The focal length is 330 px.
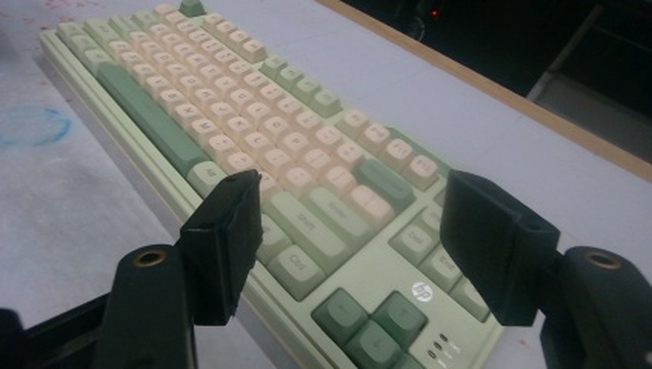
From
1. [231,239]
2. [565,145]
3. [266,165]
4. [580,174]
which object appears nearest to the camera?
[231,239]

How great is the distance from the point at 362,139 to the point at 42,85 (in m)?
0.239

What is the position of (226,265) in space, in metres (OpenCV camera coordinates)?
(-0.021, 0.017, 0.072)

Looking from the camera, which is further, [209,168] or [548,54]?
[548,54]

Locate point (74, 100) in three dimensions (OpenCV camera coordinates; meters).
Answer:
(-0.179, -0.061, 0.239)

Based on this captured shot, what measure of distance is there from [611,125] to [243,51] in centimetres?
157.0

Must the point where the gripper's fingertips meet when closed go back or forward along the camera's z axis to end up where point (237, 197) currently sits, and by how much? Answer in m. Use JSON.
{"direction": "back", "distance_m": 0.027}

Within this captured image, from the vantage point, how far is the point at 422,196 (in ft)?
0.654

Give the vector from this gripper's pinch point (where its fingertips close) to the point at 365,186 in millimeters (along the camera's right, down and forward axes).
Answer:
(16, -2, 79)

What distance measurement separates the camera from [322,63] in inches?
13.98

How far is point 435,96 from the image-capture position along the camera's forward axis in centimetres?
35.4

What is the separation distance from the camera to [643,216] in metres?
0.279

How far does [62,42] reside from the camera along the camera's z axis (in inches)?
9.77

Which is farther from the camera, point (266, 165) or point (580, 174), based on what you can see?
point (580, 174)

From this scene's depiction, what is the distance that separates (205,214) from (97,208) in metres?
0.145

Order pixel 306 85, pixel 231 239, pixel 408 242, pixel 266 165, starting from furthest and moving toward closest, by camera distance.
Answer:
pixel 306 85 → pixel 266 165 → pixel 408 242 → pixel 231 239

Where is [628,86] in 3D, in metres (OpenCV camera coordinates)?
(1.128, -0.362, 1.213)

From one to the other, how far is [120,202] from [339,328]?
0.142 metres

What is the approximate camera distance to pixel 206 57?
0.262 m

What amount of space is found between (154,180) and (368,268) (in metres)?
0.128

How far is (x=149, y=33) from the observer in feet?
0.889

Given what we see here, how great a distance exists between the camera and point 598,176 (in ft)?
1.013

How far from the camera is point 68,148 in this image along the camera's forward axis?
0.682 ft

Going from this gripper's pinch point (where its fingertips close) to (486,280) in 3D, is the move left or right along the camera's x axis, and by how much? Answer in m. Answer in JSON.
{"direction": "right", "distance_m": 0.032}

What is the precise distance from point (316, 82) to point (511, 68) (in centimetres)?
155.2

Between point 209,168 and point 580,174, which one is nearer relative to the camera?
point 209,168

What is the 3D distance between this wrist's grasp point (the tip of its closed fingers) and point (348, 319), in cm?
6.0
